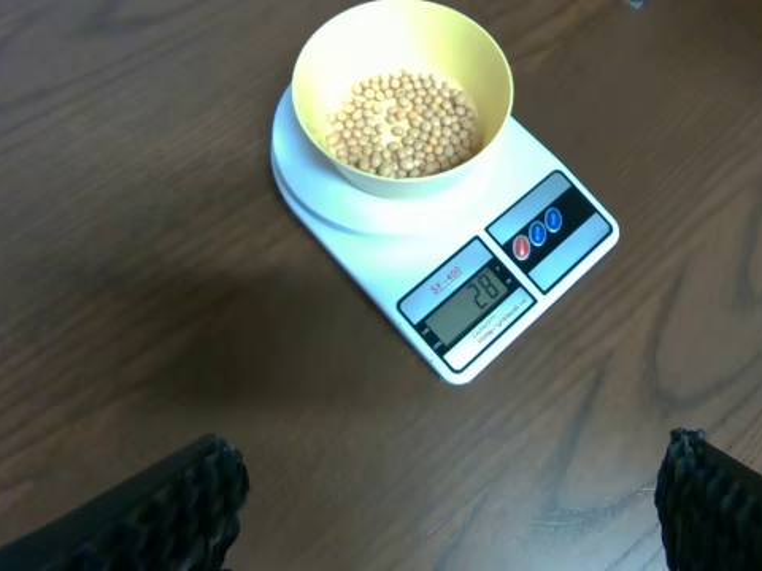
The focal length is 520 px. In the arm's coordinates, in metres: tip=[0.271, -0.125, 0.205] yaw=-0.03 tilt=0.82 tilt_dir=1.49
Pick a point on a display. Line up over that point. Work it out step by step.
Display: pixel (472, 297)
Spot straight below the gripper: (434, 476)
Error right in the picture ≈ 0.020 m
Error up in the picture ≈ 0.103 m
Picture right, in the arm's axes = (cos(yaw), sin(yaw)) = (cos(-0.03), sin(-0.03)) = (1.000, -0.030)
Picture up, in the arm's axes = (-sin(yaw), cos(yaw)) = (0.030, 1.000)
Move = error right × picture right + error up × picture up = 0.020 × (1.000, -0.030) + 0.103 × (0.030, 1.000) = (0.023, 0.102) m
New position = tip + move = (0.271, -0.125) + (0.023, 0.102) = (0.294, -0.023) m
Length of the move = √(0.023² + 0.102²) = 0.105 m
Lined up before the move (within 0.02 m)? 0.105 ≥ 0.02, so no
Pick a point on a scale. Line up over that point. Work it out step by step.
Scale: pixel (575, 240)
Spot straight below the gripper: (434, 476)
Error right in the picture ≈ 0.087 m
Error up in the picture ≈ 0.144 m
Picture right, in the arm's axes = (cos(yaw), sin(yaw)) = (cos(-0.03), sin(-0.03)) = (1.000, -0.030)
Picture up, in the arm's axes = (-sin(yaw), cos(yaw)) = (0.030, 1.000)
Move = error right × picture right + error up × picture up = 0.087 × (1.000, -0.030) + 0.144 × (0.030, 1.000) = (0.091, 0.141) m
New position = tip + move = (0.271, -0.125) + (0.091, 0.141) = (0.362, 0.016) m
Length of the move = √(0.091² + 0.141²) = 0.168 m
Lined up before the move (within 0.02 m)? 0.168 ≥ 0.02, so no
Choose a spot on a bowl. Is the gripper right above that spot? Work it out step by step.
Bowl: pixel (323, 67)
Spot straight below the gripper: (434, 476)
Error right in the picture ≈ -0.071 m
Error up in the picture ≈ 0.220 m
Picture right, in the arm's axes = (cos(yaw), sin(yaw)) = (cos(-0.03), sin(-0.03)) = (1.000, -0.030)
Picture up, in the arm's axes = (-sin(yaw), cos(yaw)) = (0.030, 1.000)
Move = error right × picture right + error up × picture up = -0.071 × (1.000, -0.030) + 0.220 × (0.030, 1.000) = (-0.064, 0.222) m
New position = tip + move = (0.271, -0.125) + (-0.064, 0.222) = (0.207, 0.097) m
Length of the move = √((-0.064)² + 0.222²) = 0.231 m
Lined up (within 0.02 m)? 0.231 ≥ 0.02, so no
